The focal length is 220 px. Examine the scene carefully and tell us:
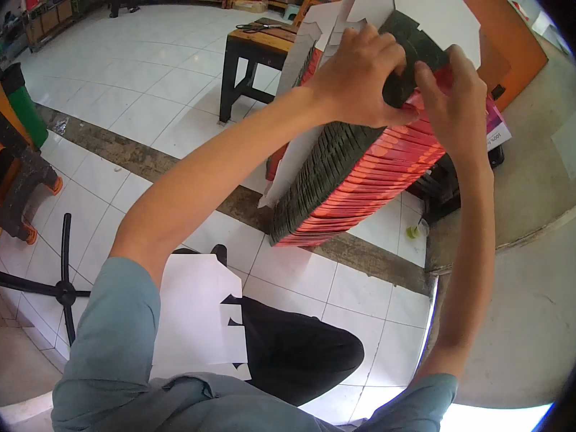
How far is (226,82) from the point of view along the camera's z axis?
729 mm

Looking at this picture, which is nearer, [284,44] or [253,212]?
[284,44]

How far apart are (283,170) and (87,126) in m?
1.082

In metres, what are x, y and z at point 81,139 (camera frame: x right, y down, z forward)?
(-1.001, -0.376, 0.666)

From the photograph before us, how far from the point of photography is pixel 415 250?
0.967 meters

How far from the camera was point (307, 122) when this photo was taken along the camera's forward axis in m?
0.204

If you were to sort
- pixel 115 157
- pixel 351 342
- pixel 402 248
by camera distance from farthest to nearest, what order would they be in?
pixel 402 248 > pixel 115 157 > pixel 351 342

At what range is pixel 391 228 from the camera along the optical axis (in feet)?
3.132

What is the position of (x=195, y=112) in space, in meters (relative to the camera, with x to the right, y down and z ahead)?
(-0.430, -0.490, 0.892)

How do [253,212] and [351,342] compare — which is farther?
[253,212]

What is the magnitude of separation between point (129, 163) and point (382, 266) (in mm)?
1137

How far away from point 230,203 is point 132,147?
0.503 meters

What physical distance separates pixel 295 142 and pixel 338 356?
1.749ft

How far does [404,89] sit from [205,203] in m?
0.249

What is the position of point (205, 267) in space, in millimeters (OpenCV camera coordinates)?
(-193, 122, 485)

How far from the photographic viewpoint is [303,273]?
753 millimetres

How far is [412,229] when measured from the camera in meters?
0.945

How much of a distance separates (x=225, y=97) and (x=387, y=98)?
764 millimetres

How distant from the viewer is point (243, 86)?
90.7 centimetres

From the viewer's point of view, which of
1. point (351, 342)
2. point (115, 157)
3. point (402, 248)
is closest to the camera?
point (351, 342)

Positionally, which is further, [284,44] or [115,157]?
[115,157]

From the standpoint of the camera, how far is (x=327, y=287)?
0.771 meters

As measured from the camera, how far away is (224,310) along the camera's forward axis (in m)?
0.476
